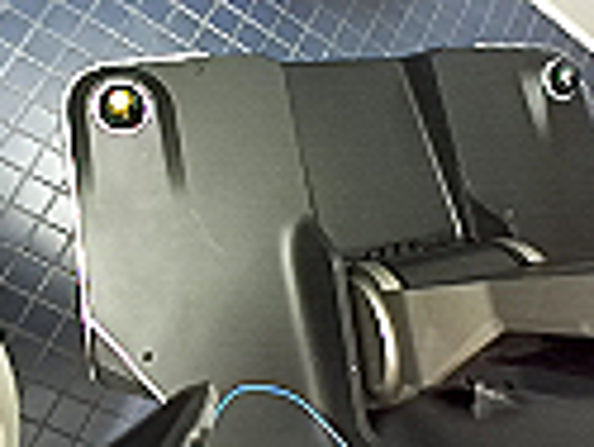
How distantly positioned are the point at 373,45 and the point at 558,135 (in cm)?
39.3

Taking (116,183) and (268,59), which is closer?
(116,183)

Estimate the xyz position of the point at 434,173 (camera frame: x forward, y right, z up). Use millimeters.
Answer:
(529, 166, 60)

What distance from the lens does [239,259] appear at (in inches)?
15.94

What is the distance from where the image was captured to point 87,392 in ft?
2.030

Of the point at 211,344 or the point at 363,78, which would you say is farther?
the point at 363,78

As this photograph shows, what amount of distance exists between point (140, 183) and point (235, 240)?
4.10 inches

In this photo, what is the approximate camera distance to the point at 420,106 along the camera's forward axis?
1.803 feet

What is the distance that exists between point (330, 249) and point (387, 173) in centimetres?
16.2

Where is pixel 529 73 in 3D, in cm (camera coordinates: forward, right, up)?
(56.9, 29.8, 19.2)

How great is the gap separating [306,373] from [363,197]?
206mm

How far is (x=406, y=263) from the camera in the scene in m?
0.395

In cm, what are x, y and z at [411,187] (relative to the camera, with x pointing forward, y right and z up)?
(51.4, 13.4, 4.2)

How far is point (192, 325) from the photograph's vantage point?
14.89 inches

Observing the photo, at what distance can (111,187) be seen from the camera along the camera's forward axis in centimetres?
38.4

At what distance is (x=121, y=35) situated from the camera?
0.681 meters

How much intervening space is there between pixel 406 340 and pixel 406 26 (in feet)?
2.336

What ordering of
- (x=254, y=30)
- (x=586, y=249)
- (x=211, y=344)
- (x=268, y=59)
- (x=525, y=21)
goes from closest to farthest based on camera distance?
(x=211, y=344) < (x=268, y=59) < (x=586, y=249) < (x=254, y=30) < (x=525, y=21)

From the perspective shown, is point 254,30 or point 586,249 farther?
point 254,30

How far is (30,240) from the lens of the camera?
2.015 feet

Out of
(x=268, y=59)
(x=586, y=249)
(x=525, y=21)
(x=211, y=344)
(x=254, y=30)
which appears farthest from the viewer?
(x=525, y=21)

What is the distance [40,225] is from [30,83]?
222mm

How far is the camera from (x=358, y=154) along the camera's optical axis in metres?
0.508
